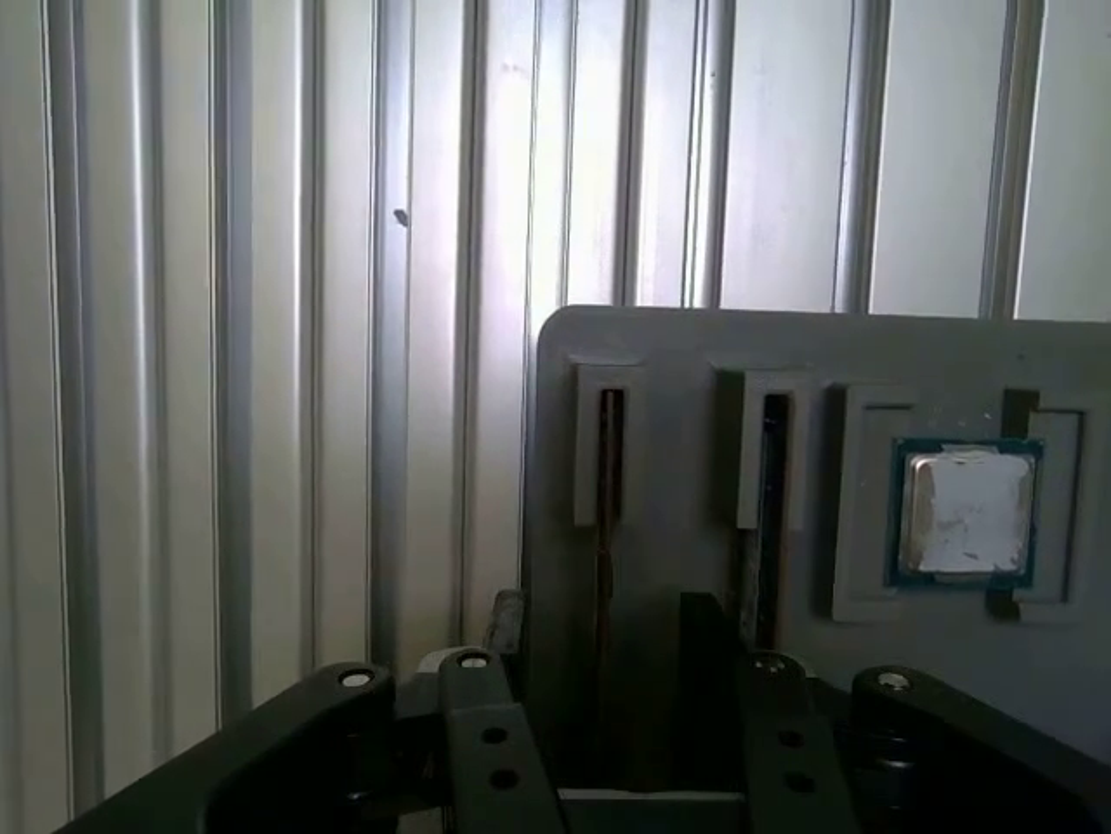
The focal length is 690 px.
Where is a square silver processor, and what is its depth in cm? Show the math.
Position in the image: (969, 494)
Opposite edges: (962, 576), (972, 448)
Size in pixels = √((972 - 962)² + (576 - 448)²) = 128 px
Real size ≈ 3.1 cm
Distance from the camera = focal length × real size / size in pixels = 690 × 3.1 / 128 = 16.7 cm
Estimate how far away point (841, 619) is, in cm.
16.7
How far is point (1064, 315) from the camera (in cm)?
17.7
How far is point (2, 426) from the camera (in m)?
0.175
